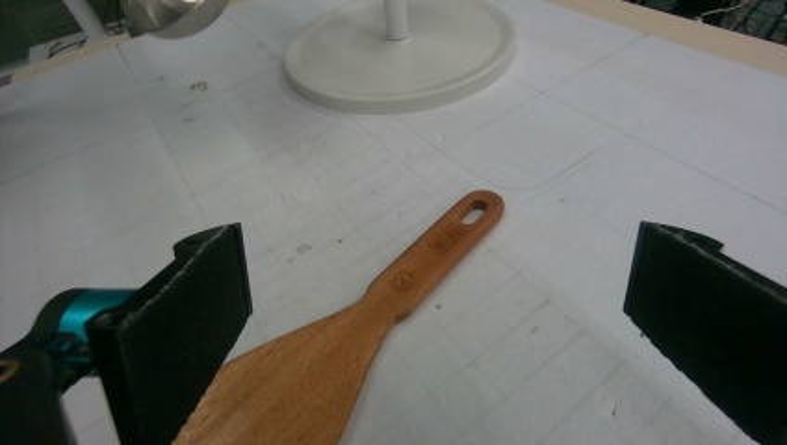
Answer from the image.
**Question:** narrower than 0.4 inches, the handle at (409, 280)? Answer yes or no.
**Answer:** no

